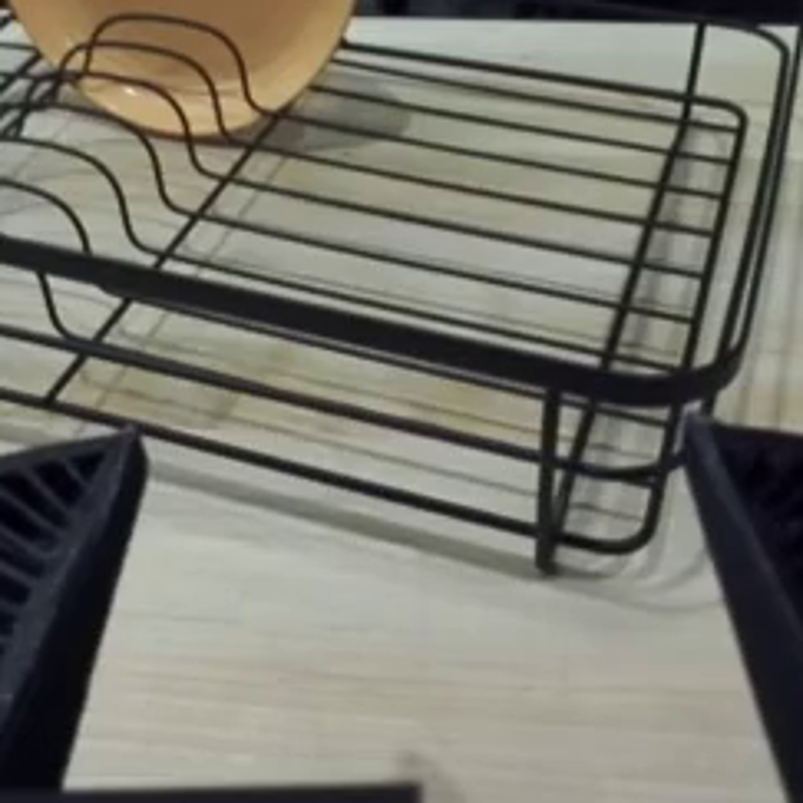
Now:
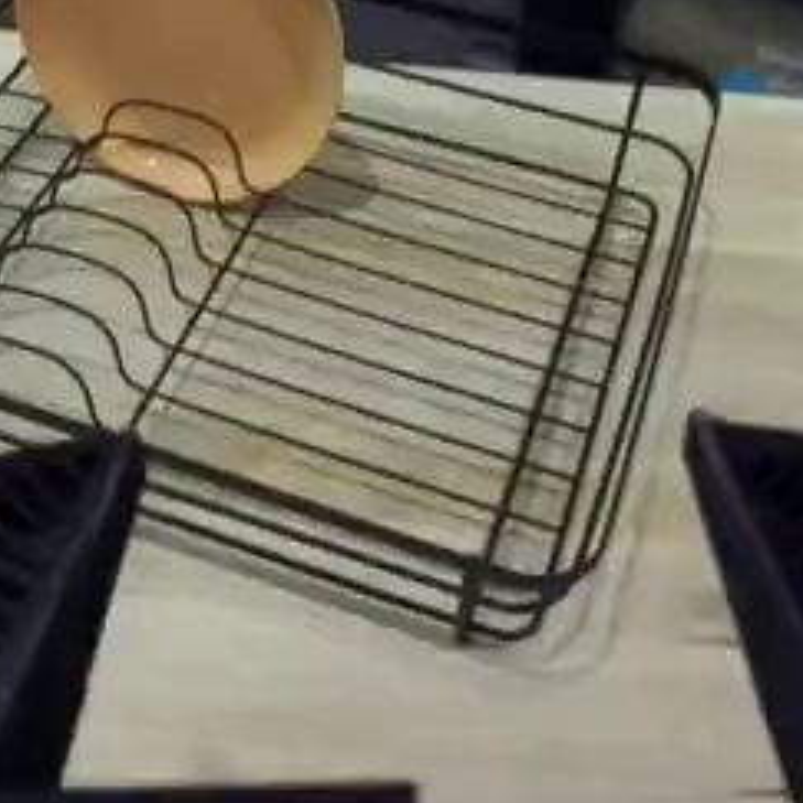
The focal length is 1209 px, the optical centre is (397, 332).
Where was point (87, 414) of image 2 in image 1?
[53, 331]
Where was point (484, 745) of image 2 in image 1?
[591, 697]
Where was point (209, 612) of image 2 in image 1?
[204, 547]
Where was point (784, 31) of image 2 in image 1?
out of view
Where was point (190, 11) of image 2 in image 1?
out of view
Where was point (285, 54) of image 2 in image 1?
out of view
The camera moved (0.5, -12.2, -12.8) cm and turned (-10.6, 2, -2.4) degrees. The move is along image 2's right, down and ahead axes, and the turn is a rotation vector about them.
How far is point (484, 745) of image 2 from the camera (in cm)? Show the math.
Same point in image 1: (591, 697)
Lens distortion: small
Without the rotation = (591, 697) rotated by (10.6, -2, 2.4) degrees = (531, 469)
Disparity in y = 469 - 745 = -276 px
Pixels from centre = 469 - 332 = 137 px
Depth = (focal length * move down - pixels from centre * move ahead) / disparity = (1209 * (-12.2) - 137 * (-12.8)) / (-276) = (-14749.8 - (-1753.6)) / (-276) = -12996.2 / (-276) = 47.1 cm
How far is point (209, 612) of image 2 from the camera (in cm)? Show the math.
Same point in image 1: (204, 547)
Lens distortion: small
Without the rotation = (204, 547) rotated by (10.6, -2, 2.4) degrees = (159, 313)
Disparity in y = 313 - 612 = -299 px
Pixels from centre = 313 - 332 = -19 px
Depth = (focal length * move down - pixels from centre * move ahead) / disparity = (1209 * (-12.2) - (-19) * (-12.8)) / (-299) = (-14749.8 - 243.2) / (-299) = -14993 / (-299) = 50.1 cm
